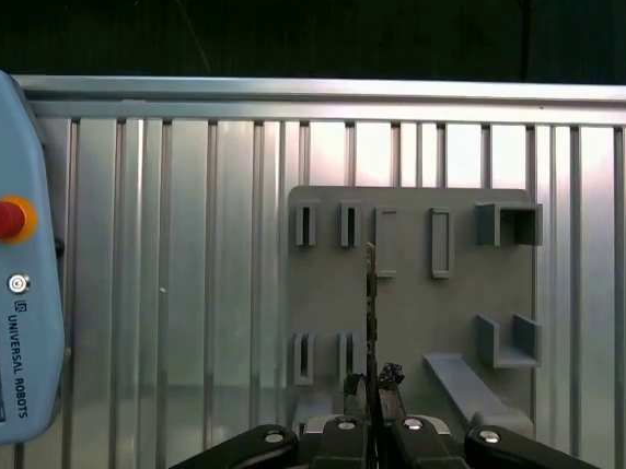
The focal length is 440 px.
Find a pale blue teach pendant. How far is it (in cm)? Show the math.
Pixel: (21, 271)
Edges: (29, 107), (29, 440)
Size in the image = 440 - 107 = 333 px
True size ~ 26.0 cm
Distance = focal length * true size / size in the image = 440 * 26.0 / 333 = 34.4 cm
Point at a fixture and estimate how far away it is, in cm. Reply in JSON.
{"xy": [408, 294], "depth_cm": 36.5}
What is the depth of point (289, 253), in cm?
36.4
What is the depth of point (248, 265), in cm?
36.8
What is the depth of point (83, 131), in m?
0.37
